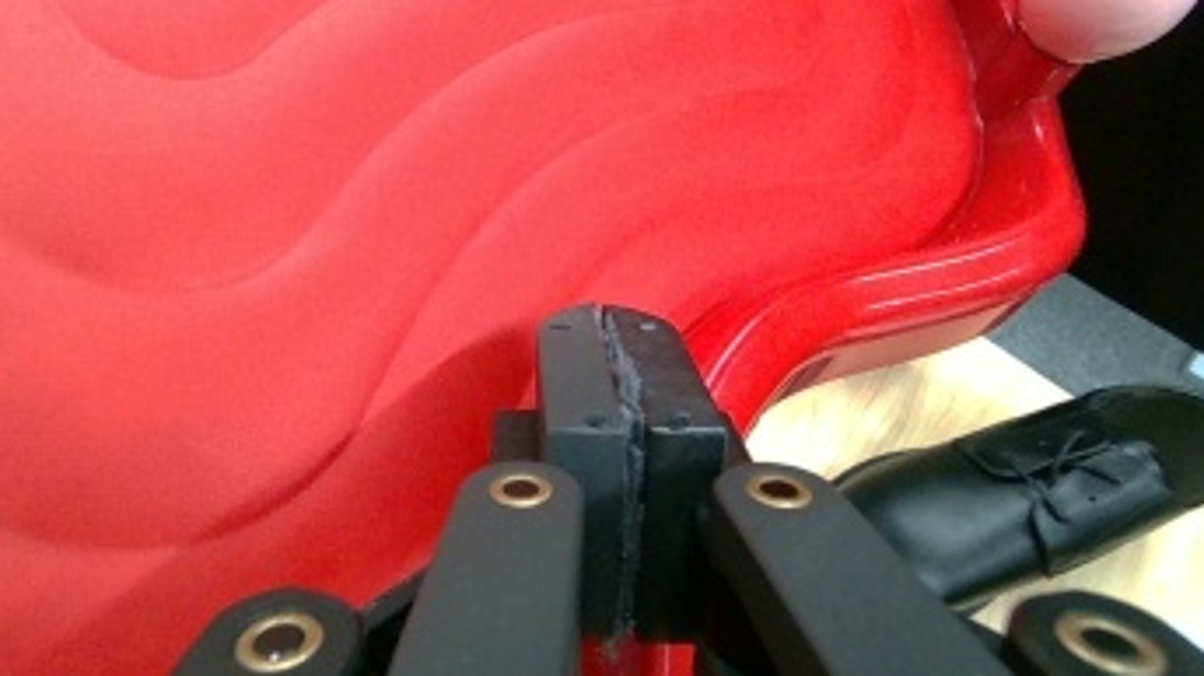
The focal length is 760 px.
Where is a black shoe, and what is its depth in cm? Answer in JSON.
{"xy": [1006, 506], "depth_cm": 40.8}
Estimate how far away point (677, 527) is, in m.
0.081
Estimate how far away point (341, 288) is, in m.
0.105
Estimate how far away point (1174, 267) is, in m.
1.234
